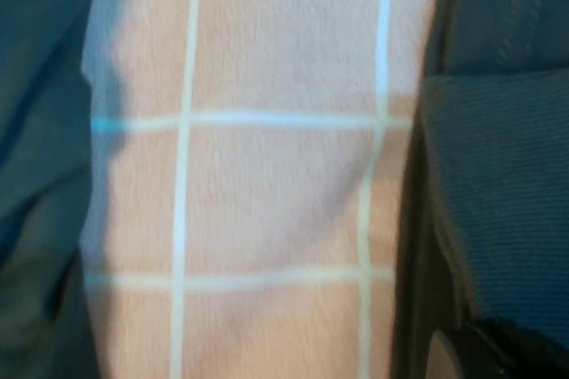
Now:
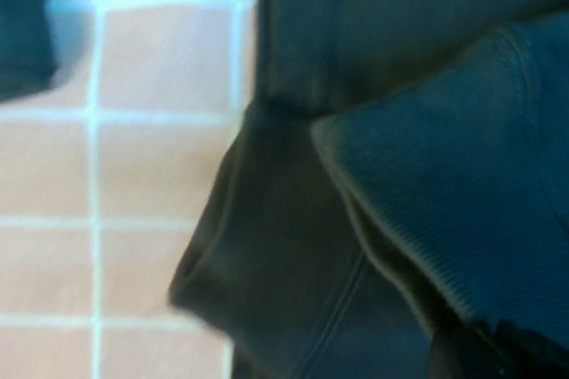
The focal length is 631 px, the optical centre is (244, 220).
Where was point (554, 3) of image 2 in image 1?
out of view
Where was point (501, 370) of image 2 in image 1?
on the gripper
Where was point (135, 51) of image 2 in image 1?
out of view
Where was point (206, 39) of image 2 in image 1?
out of view
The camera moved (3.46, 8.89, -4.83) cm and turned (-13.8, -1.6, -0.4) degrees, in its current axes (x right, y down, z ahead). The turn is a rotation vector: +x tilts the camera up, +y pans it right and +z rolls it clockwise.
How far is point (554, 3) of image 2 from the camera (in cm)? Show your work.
Match in image 1: out of view, so can't triangulate
Estimated depth ≈ 20.2 cm
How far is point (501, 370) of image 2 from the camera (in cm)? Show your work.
Match in image 1: it moves with the camera, so can't triangulate
Estimated depth ≈ 9.8 cm
